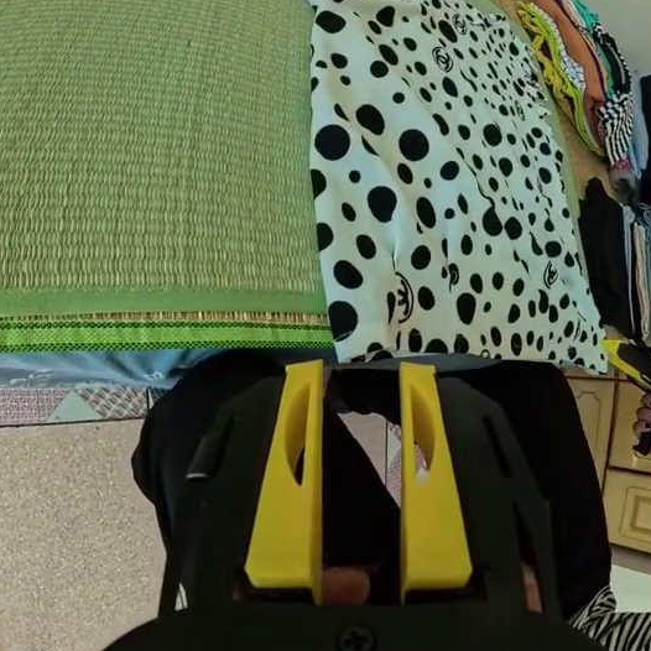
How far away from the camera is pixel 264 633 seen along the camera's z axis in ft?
0.14

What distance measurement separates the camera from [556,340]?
369mm

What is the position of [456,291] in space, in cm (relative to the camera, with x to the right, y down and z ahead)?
(10.7, -3.1, 27.8)

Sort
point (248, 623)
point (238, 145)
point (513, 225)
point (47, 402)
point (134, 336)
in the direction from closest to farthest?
point (248, 623), point (134, 336), point (238, 145), point (513, 225), point (47, 402)

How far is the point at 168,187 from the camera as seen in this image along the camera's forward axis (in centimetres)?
19.1

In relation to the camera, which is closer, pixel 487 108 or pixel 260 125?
pixel 260 125

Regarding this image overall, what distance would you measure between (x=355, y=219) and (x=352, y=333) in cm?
8.1

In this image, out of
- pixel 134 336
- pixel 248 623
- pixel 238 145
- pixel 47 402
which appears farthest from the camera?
pixel 47 402

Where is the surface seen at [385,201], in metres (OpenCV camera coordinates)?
(0.043, -0.093, 0.249)

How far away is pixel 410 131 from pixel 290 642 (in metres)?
0.33

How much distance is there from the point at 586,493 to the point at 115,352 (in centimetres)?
47.9

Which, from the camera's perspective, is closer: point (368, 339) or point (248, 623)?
point (248, 623)

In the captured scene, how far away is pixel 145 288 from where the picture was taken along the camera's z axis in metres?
0.18

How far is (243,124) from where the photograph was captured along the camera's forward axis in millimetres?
220

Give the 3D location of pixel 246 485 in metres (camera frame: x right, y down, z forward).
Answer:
(-0.019, 0.037, 0.075)

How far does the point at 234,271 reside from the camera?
0.669 feet

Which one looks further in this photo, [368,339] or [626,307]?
[626,307]

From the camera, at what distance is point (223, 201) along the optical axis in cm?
20.7

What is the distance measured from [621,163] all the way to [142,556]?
1499 mm

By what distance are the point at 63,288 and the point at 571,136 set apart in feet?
2.89

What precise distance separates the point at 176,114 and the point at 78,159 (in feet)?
0.22

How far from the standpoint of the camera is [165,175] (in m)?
0.19

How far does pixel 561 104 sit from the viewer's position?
1.814 ft
